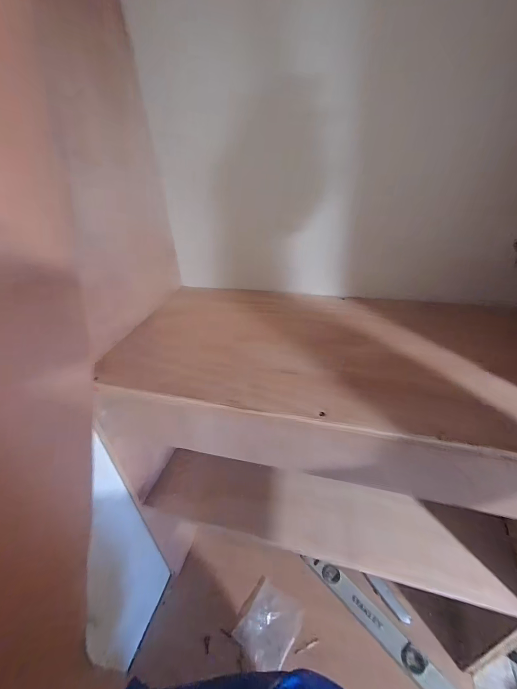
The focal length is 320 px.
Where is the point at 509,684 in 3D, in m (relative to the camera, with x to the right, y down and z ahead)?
(0.522, 0.708, 0.665)

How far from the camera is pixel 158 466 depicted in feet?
2.210

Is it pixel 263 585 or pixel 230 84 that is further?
pixel 263 585

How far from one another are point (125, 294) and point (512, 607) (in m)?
0.797

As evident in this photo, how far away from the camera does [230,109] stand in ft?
1.783

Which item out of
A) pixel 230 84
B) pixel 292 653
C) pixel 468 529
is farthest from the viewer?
pixel 292 653

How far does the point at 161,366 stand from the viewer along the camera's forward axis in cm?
46.0

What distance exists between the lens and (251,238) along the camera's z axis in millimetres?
634

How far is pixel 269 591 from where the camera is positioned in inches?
32.26

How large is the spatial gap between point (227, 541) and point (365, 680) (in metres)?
0.422

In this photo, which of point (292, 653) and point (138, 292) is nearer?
point (138, 292)

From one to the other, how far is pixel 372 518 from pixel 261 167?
71.0cm

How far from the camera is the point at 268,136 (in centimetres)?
55.9

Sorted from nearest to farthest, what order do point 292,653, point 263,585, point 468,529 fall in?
1. point 468,529
2. point 292,653
3. point 263,585

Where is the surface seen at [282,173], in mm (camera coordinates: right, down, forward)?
(43, -313, 585)

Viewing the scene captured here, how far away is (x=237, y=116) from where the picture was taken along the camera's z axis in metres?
0.549

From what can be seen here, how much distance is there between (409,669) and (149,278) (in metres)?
0.983

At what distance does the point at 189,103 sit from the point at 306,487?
28.78 inches

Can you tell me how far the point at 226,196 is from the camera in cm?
61.1

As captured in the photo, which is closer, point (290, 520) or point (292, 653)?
point (290, 520)

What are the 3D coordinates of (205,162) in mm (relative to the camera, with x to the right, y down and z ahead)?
(-98, -335, 586)

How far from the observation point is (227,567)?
0.861m

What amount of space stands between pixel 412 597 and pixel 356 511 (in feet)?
1.224
